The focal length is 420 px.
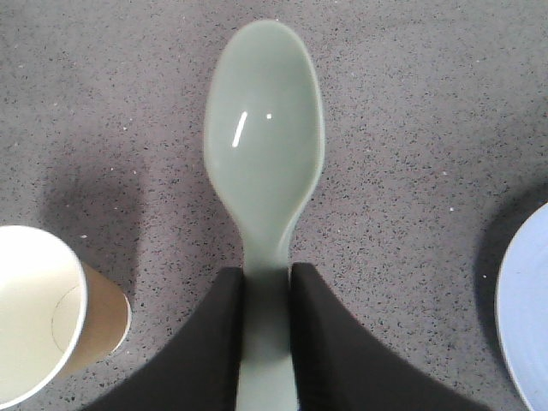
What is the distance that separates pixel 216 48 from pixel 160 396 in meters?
0.402

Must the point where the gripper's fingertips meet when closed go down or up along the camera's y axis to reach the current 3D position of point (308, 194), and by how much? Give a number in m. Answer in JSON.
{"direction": "up", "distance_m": 0.028}

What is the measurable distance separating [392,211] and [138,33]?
30.4 centimetres

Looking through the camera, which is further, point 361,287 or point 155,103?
point 155,103

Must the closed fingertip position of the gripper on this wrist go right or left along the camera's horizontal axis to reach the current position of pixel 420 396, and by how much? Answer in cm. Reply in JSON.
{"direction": "right", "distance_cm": 2.2}

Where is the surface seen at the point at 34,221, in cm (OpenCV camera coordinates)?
(-19.5, 2.9, 36.3)

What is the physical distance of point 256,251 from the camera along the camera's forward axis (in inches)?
4.72

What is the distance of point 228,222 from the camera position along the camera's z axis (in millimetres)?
363

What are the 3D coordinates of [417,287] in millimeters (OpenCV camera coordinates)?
(125, 81, 344)

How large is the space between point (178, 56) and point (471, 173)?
0.974 ft

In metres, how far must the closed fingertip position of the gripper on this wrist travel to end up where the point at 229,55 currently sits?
0.078

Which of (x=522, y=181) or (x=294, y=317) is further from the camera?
(x=522, y=181)

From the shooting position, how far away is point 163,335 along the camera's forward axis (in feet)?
1.090

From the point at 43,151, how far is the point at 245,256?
13.11 inches

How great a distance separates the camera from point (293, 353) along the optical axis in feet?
0.362

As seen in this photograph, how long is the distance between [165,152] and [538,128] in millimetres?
343

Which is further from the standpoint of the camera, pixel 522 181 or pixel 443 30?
pixel 443 30

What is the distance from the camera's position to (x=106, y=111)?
0.399 m

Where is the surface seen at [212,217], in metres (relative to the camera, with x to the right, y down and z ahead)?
(-0.043, 0.026, 0.364)

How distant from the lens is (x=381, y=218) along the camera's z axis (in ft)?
1.192

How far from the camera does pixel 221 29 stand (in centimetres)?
43.2

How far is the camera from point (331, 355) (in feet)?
0.243

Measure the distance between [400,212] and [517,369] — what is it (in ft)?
0.459

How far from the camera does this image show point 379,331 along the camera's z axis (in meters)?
0.333

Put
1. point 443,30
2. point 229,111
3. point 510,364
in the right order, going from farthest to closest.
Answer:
1. point 443,30
2. point 510,364
3. point 229,111

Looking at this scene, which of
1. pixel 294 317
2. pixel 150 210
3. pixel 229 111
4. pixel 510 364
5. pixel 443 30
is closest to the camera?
pixel 294 317

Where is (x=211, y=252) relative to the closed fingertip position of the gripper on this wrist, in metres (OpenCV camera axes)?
(-0.043, 0.024, 0.233)
